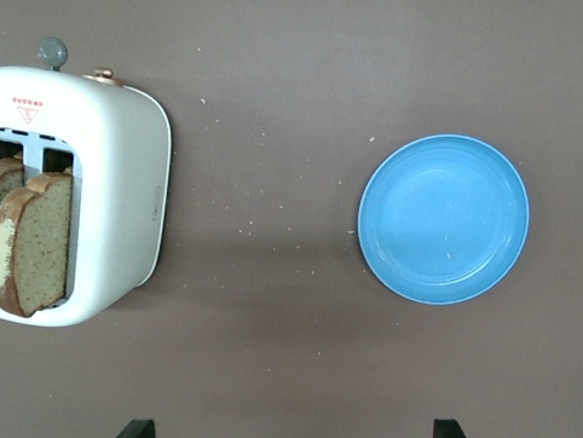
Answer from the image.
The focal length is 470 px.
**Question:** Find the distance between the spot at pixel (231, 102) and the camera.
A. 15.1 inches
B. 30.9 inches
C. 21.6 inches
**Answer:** C

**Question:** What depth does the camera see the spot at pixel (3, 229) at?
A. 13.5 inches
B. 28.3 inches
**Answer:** A

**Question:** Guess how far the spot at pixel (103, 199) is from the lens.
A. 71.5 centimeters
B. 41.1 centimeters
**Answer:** B

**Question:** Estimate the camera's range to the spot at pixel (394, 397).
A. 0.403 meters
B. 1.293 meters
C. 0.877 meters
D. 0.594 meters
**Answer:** D

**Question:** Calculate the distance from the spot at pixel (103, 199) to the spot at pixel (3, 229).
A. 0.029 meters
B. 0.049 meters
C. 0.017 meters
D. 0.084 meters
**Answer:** D

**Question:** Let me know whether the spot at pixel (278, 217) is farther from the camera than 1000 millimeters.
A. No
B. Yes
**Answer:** A

